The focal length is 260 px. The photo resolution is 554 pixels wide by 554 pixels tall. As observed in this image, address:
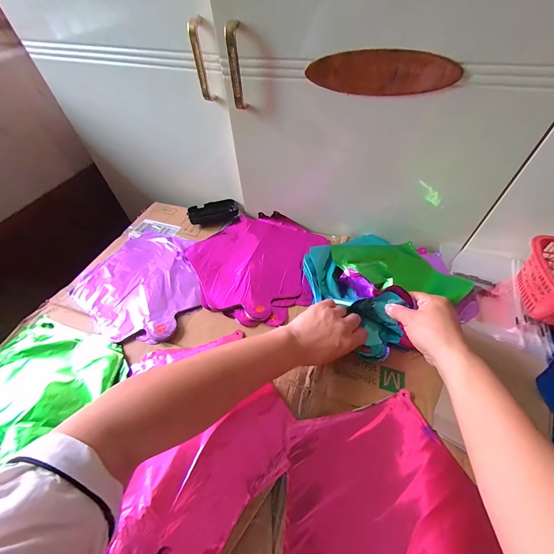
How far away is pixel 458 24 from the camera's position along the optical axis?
810mm

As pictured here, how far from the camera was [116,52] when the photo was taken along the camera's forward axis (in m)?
0.886

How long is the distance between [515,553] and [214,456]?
280mm

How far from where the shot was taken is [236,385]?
0.931ft

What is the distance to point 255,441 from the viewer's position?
0.325 meters

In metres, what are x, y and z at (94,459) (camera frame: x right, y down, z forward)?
(-0.131, 0.131, 0.186)

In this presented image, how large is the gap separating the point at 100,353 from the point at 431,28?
49.36 inches

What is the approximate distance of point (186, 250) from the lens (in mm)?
529

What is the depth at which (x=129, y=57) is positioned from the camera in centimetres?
91.1

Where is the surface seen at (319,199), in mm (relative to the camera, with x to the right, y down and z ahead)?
(106, -192, 653)

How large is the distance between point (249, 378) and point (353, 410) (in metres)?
0.151

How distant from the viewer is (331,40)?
0.829 metres

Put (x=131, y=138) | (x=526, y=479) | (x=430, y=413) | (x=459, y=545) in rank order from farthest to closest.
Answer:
(x=131, y=138)
(x=430, y=413)
(x=459, y=545)
(x=526, y=479)

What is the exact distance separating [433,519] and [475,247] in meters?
0.514

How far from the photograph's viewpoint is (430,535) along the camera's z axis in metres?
0.273

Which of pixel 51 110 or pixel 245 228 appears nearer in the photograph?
pixel 245 228

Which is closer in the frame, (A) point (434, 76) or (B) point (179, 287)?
(A) point (434, 76)

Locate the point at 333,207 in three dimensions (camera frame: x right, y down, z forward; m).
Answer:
(0.140, -0.173, 0.656)

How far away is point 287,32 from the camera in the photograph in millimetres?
509

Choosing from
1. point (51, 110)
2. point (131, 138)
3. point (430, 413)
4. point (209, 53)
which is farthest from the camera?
point (131, 138)

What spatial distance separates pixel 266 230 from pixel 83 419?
442 millimetres

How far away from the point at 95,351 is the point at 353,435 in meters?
0.399

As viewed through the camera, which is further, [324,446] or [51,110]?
[51,110]
